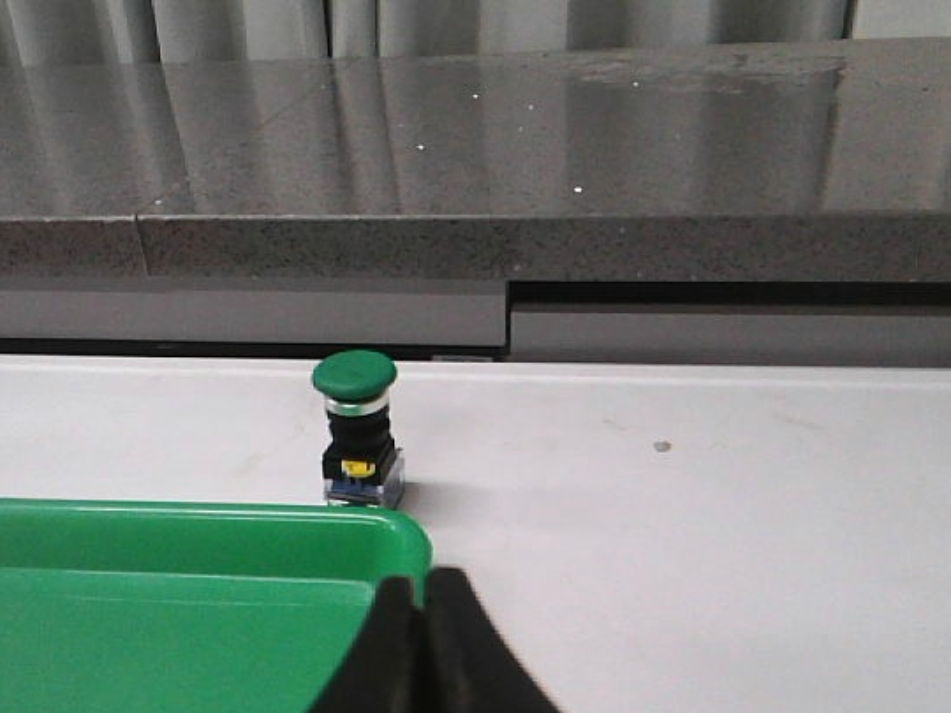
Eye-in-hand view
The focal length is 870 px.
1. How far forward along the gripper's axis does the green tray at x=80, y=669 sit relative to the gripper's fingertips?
18.4 centimeters
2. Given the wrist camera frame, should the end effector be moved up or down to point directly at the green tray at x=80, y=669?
down
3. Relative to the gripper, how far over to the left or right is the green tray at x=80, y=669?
13.5 centimeters left
